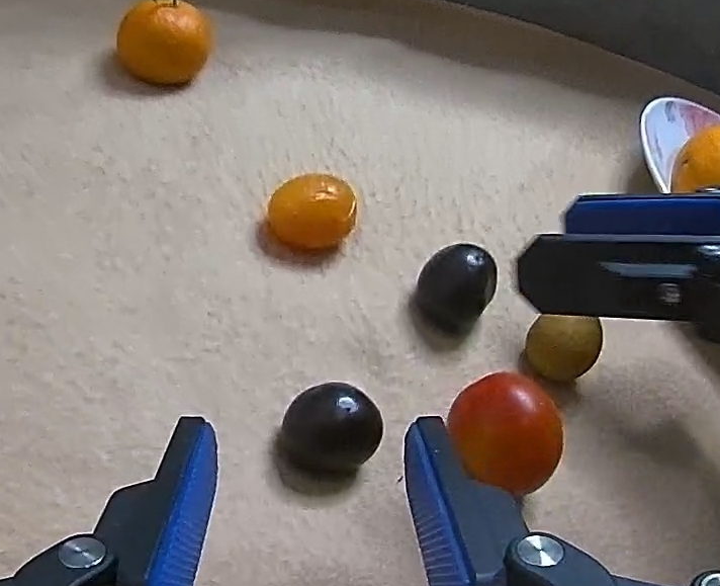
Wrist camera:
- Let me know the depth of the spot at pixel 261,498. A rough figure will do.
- Approximately 14 cm.
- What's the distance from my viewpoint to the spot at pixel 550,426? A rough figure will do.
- Close to 15 cm.
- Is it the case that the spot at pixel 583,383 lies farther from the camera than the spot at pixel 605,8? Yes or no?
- No
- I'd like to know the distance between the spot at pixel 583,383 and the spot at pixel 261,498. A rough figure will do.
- I get 11 cm.
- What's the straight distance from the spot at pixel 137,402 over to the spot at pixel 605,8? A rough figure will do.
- My estimate is 32 cm.
